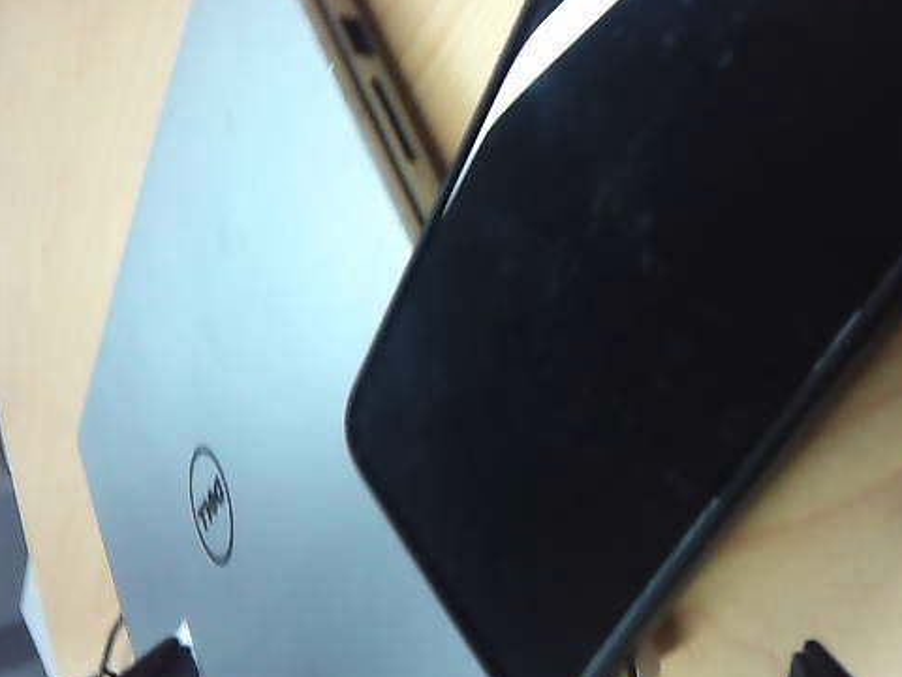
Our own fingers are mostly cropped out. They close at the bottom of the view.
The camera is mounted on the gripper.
which direction should the robot hand go, and how much, to face the phone located at column 752, row 111 straight on
Round it.
3 cm to the right, 4 cm up

How far do I shift left or right to line up with the silver laptop? Round it.
10 cm to the left

Tell me whether the jaws would still fall short of the Dell logo once pushed 10 cm along their axis.
yep

Tell me which way, left or right, the TCP should go for the Dell logo.
left

How far should the end effector advance along its axis to be level with the silver laptop? Round it.
14 cm

What is the depth gap between the gripper fingertips and the phone located at column 752, row 111, along the approach direction only? Round it.
6 cm

